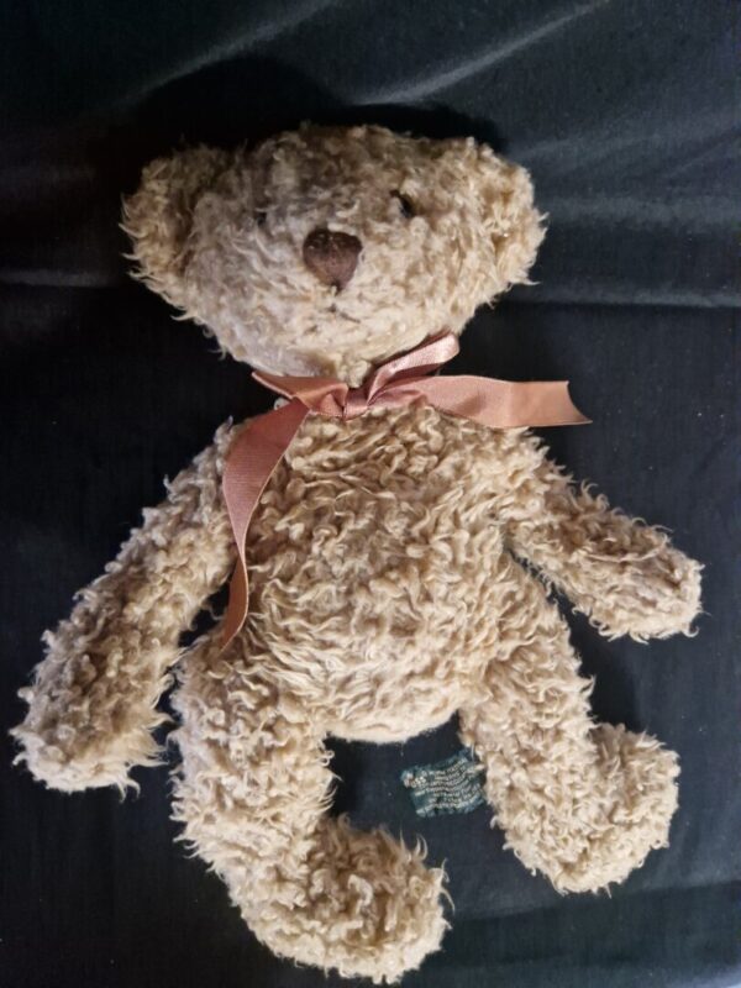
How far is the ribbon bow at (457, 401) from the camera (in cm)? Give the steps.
Edge pixels: (220, 636), (584, 414)
Real span ≈ 22.4 cm
Apparent span = √((584 - 220)² + (636 - 414)²) = 426 px
Focal length ≈ 660 px
Distance = focal length × real span / apparent span = 660 × 22.4 / 426 = 34.7 cm
